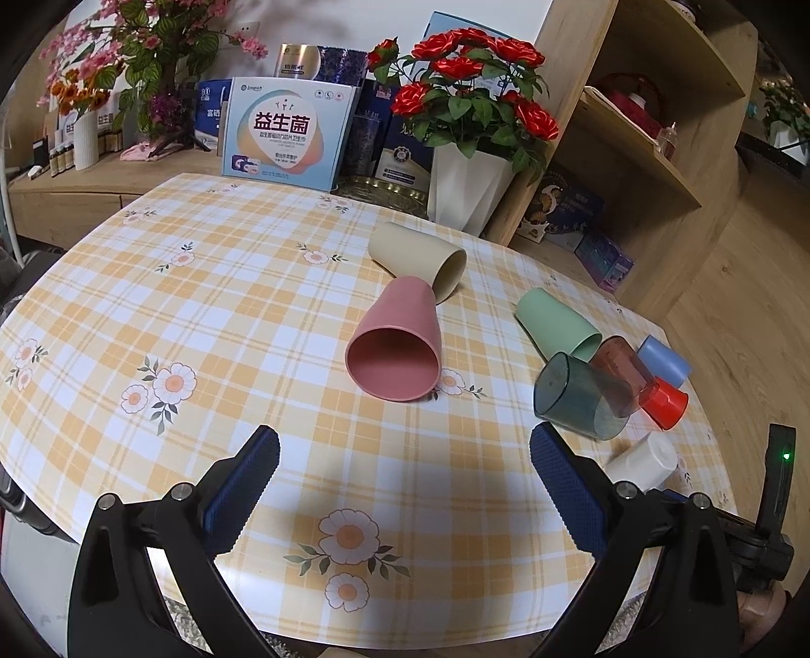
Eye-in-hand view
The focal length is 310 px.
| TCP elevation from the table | 9.5 cm |
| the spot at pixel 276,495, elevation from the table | 0.0 cm |
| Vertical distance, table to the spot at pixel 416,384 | 1.8 cm |
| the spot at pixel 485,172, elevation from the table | 12.7 cm |
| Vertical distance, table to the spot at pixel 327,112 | 14.4 cm |
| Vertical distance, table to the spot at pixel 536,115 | 25.9 cm |
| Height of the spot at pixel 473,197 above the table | 7.1 cm |
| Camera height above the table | 20.5 cm |
